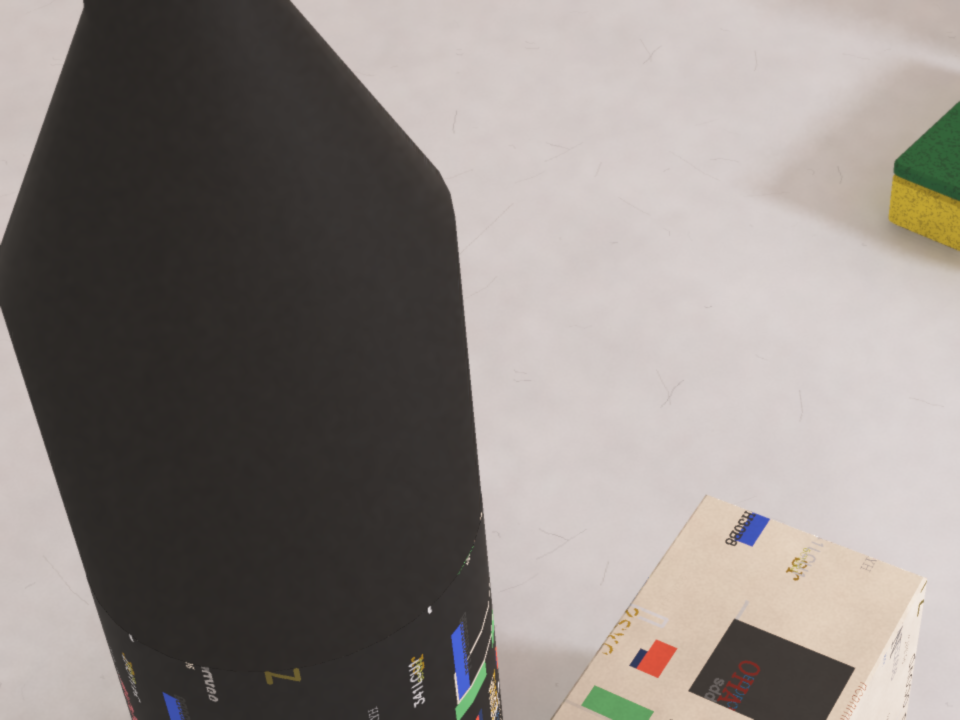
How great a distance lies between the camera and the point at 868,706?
465 millimetres

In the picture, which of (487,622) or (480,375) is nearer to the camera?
(487,622)

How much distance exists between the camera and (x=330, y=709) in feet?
1.253

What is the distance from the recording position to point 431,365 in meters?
0.345

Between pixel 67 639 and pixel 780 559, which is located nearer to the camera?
pixel 780 559

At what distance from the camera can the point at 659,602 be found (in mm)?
478

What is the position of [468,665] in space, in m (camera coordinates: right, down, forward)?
(-0.003, 0.068, 0.407)

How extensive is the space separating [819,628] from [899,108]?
1.154ft

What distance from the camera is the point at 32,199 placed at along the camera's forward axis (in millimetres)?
329

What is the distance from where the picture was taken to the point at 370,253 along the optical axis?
0.325 metres

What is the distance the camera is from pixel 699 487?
2.008ft

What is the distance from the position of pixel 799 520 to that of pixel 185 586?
291mm

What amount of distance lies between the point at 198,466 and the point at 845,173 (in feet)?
1.497

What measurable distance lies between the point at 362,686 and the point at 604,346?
30.2 cm

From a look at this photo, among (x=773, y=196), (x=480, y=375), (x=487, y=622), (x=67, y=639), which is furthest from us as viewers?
(x=773, y=196)

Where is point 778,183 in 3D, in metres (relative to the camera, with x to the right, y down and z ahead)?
(0.119, -0.070, 0.730)

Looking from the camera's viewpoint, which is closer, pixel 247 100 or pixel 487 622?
pixel 247 100

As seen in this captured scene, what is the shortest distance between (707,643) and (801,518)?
0.463 ft

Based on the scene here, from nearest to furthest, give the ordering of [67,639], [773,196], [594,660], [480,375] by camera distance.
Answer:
[594,660], [67,639], [480,375], [773,196]

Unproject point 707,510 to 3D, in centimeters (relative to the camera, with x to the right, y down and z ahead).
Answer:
(6.2, 4.1, 50.1)

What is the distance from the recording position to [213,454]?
32.9 centimetres

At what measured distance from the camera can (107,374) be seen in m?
0.322

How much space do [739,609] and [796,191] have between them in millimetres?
289
